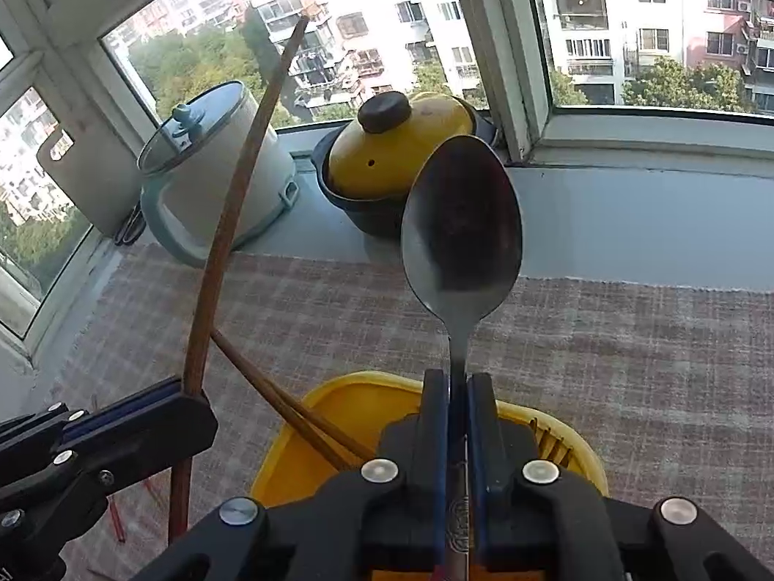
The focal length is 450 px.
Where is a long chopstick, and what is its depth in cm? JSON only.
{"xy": [226, 227], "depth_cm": 12.5}
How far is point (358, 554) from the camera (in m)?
0.059
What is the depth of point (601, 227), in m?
0.398
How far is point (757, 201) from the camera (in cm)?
36.4
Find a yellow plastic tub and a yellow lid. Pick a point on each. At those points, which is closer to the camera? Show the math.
Yellow plastic tub: pixel (349, 395), depth ≈ 20.7 cm
Yellow lid: pixel (381, 150), depth ≈ 38.9 cm
Compare the depths: 20.7 < 38.9
Closer to the camera: yellow plastic tub
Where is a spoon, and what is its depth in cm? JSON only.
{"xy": [463, 220], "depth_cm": 12.5}
